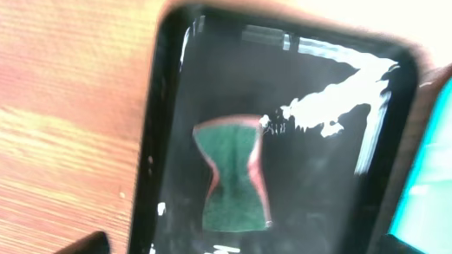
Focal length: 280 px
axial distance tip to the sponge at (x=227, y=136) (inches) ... 4.8
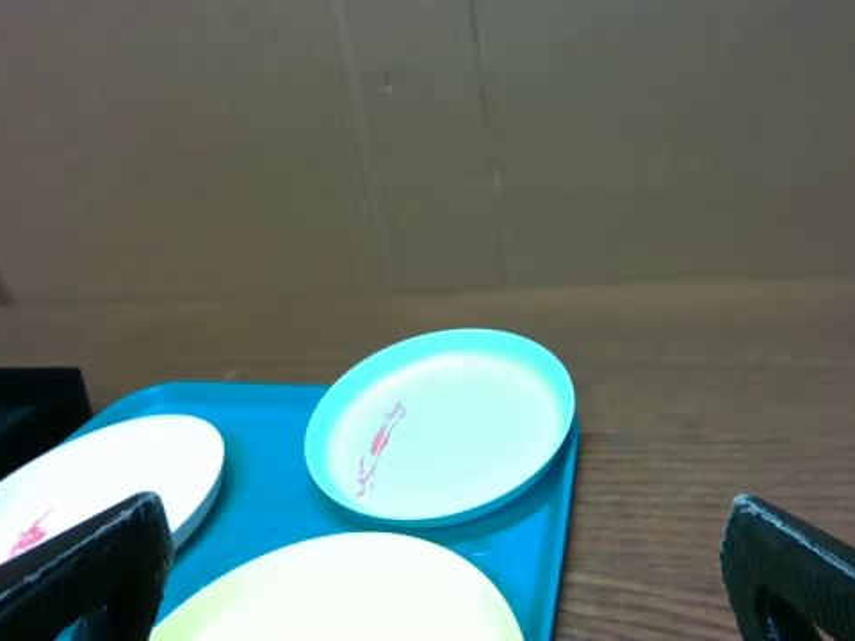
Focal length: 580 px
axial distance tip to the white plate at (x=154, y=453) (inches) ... 11.2
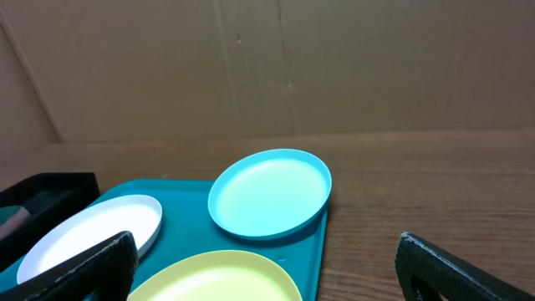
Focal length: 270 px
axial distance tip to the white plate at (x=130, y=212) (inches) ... 11.2
